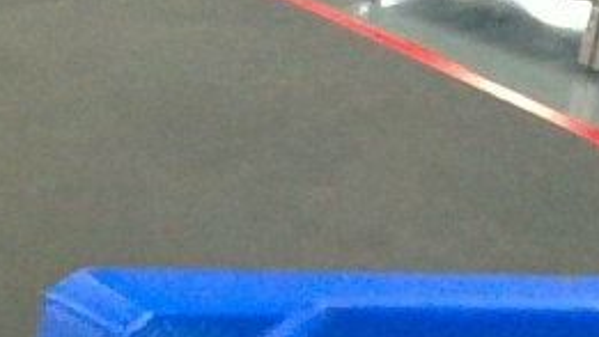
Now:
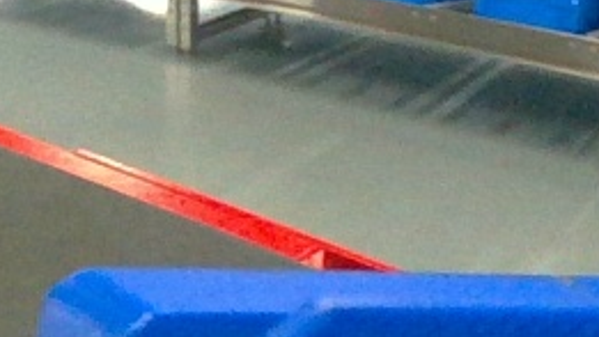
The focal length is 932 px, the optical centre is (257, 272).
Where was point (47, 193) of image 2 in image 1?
[593, 169]
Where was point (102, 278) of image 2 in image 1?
on the gripper
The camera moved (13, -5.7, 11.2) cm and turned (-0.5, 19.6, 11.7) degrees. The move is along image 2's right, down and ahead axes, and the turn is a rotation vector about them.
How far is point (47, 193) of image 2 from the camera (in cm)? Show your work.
Same point in image 1: (593, 169)
Lens distortion: small
Without the rotation = (593, 169) rotated by (0.5, -19.6, -11.7) degrees = (236, 136)
Parallax in x = 236 - 47 = 189 px
Pixels from centre = 236 - 257 = -21 px
Depth = (focal length * move right - pixels from centre * move ahead) / parallax = (932 * 13 - (-21) * 11.2) / 189 = (12116 - (-235.2)) / 189 = 12351.2 / 189 = 65.4 cm
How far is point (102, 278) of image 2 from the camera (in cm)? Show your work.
Same point in image 1: it moves with the camera, so can't triangulate
Depth ≈ 7.8 cm
